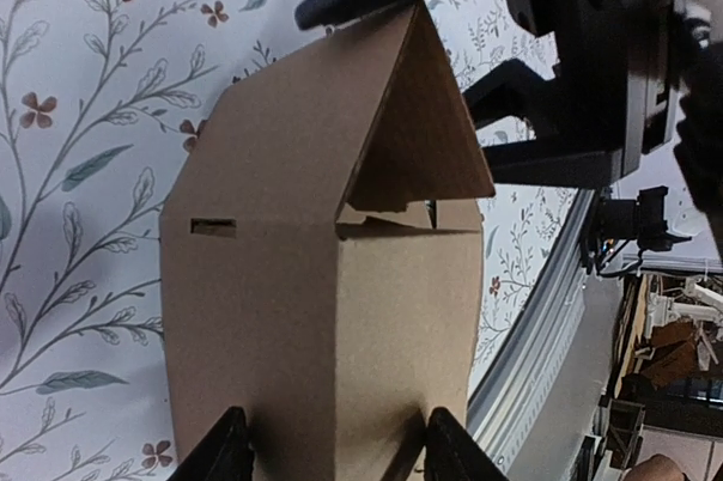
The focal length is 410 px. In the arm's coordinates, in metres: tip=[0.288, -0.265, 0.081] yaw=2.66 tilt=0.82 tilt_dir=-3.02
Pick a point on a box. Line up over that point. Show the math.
Box: pixel (320, 315)
Where the gripper would land: (337, 429)
Error right in the picture ≈ -0.017 m
Error up in the picture ≈ 0.035 m
Picture right, in the arm's axes = (cos(yaw), sin(yaw)) = (cos(2.66), sin(2.66)) = (-0.886, 0.463)
Picture up, in the arm's axes = (-sin(yaw), cos(yaw)) = (-0.463, -0.886)
Move = error right × picture right + error up × picture up = -0.017 × (-0.886, 0.463) + 0.035 × (-0.463, -0.886) = (-0.001, -0.039) m
New position = tip + move = (0.288, -0.265) + (-0.001, -0.039) = (0.287, -0.304) m
Distance to move = √((-0.001)² + (-0.039)²) = 0.039 m
Lined up to begin with (within 0.02 m)? 0.039 ≥ 0.02, so no
